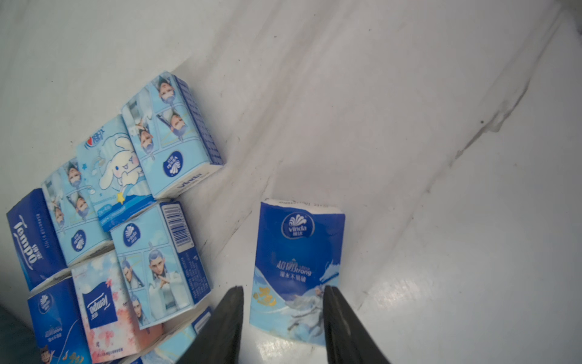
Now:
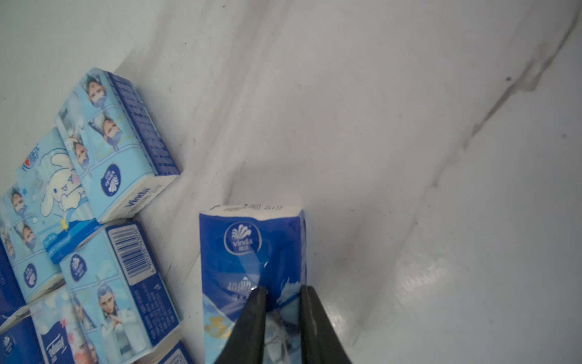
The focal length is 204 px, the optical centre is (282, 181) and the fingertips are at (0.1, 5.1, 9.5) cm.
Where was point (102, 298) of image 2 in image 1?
[153, 261]
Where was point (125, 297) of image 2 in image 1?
[174, 261]
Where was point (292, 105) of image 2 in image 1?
[324, 121]
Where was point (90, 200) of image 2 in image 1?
[148, 179]
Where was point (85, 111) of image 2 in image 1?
[154, 105]
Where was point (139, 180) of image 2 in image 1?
[198, 166]
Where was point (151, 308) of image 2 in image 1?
[192, 273]
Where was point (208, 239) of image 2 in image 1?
[267, 223]
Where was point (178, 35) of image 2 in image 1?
[233, 52]
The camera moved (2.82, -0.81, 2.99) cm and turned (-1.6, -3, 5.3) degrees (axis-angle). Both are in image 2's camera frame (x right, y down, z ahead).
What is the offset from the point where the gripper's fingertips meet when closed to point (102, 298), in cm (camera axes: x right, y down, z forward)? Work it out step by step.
Match in image 1: (153, 261)
Lens distortion: small
Without the rotation = (153, 261) rotated by (1.6, 3, -5.3) degrees = (176, 263)
Disparity in x = 176 - 102 = 74 px
Pixels from centre = 176 - 282 = -106 px
Depth = (focal length × move right - pixels from centre × move ahead) / disparity = (204 × 2.82 - (-106) × 2.99) / 74 = (575.28 - (-316.94)) / 74 = 892.22 / 74 = 12.1 cm
Right of the camera ≈ -10.7 cm
Down from the camera ≈ 6.5 cm
From the fingertips = (right, down, depth) - fingertips = (-10.7, 6.5, 12.1) - (0.1, 5.1, 9.5) = (-10.8, 1.4, 2.6) cm
Between the fingers? no
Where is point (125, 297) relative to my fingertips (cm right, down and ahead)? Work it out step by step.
Match in image 1: (174, 261)
Lens distortion: small
Without the rotation = (174, 261) rotated by (1.6, 3, -5.3) degrees = (196, 261)
Disparity in x = 196 - 125 = 71 px
Pixels from centre = 196 - 282 = -86 px
Depth = (focal length × move right - pixels from centre × move ahead) / disparity = (204 × 2.82 - (-86) × 2.99) / 71 = (575.28 - (-257.14)) / 71 = 832.42 / 71 = 11.7 cm
Right of the camera ≈ -9.0 cm
Down from the camera ≈ 6.2 cm
From the fingertips = (right, down, depth) - fingertips = (-9.0, 6.2, 11.7) - (0.1, 5.1, 9.5) = (-9.1, 1.1, 2.2) cm
Between the fingers? no
